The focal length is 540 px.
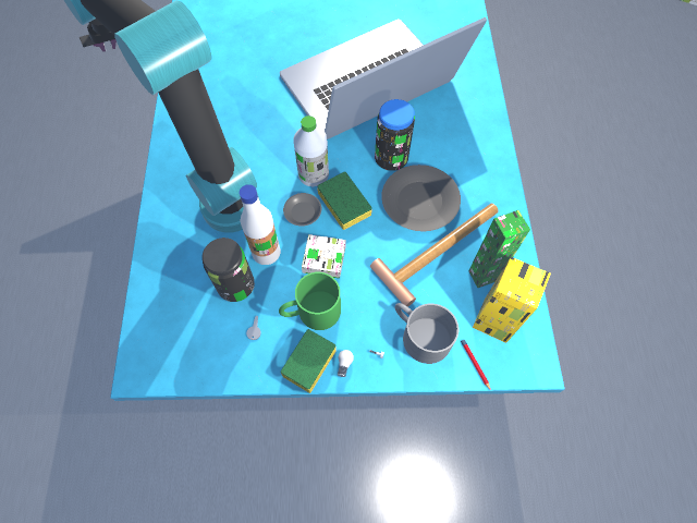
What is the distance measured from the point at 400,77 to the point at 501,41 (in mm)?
1644

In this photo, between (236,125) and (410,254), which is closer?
(410,254)

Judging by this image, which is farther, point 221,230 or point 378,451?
point 378,451

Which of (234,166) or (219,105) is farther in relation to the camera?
(219,105)

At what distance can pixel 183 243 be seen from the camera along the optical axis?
44.65 inches

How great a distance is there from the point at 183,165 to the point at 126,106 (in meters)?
1.413

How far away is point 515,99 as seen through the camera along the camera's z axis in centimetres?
239.3

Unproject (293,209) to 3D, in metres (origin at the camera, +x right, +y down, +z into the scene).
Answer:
(-0.120, -0.112, 1.165)

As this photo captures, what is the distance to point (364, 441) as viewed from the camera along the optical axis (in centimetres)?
177.2

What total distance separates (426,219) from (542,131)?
4.626ft

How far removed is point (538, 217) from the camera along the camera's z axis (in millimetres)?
2138

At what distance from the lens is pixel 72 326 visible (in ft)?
6.359

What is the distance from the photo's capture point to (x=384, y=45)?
1.364m

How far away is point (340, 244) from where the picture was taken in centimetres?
109.9

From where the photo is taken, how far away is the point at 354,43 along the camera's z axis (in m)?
1.368

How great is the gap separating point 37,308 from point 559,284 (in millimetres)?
1943

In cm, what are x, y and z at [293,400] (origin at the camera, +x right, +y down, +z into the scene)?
(-18.9, 47.3, 182.8)
